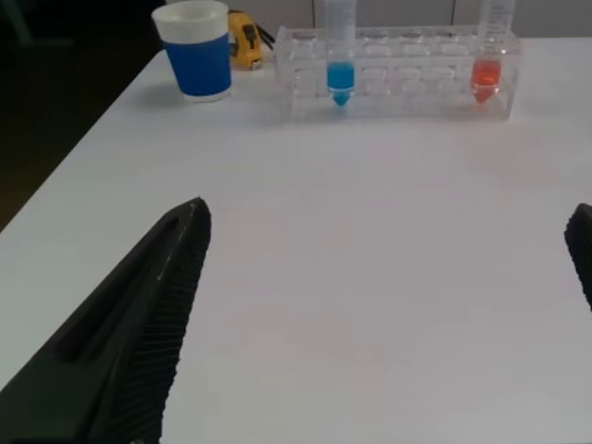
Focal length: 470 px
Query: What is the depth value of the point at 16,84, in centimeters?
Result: Close to 267.4 centimeters.
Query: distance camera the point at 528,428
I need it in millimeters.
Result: Approximately 218 millimeters.
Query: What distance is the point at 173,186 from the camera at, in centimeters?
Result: The depth is 41.6 centimeters.
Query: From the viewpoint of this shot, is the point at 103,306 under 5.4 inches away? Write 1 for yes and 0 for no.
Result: 1
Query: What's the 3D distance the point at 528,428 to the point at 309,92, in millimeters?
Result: Roughly 368 millimeters.
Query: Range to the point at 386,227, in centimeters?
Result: 34.8 centimeters or so.
